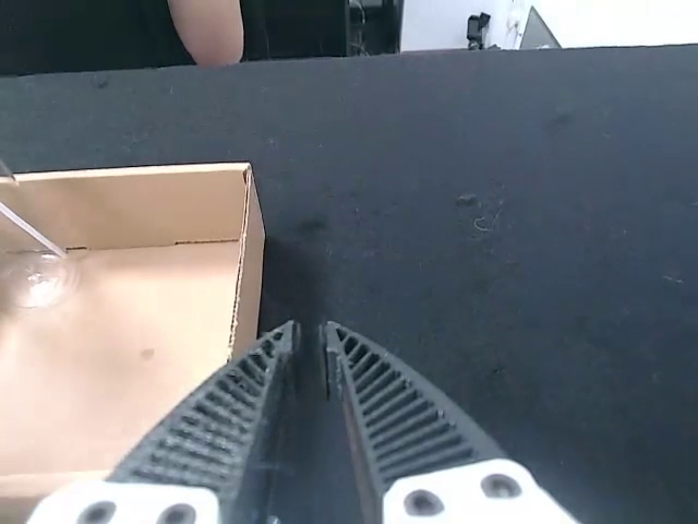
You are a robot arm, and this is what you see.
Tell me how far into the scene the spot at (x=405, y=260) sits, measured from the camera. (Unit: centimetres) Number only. 25.2
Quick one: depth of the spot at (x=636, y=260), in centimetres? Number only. 24.3
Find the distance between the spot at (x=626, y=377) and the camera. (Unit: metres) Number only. 0.208
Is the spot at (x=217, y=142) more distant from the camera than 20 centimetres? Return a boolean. true
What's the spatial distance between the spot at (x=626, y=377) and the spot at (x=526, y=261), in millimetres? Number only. 67
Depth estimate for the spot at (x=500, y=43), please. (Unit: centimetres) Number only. 97.1
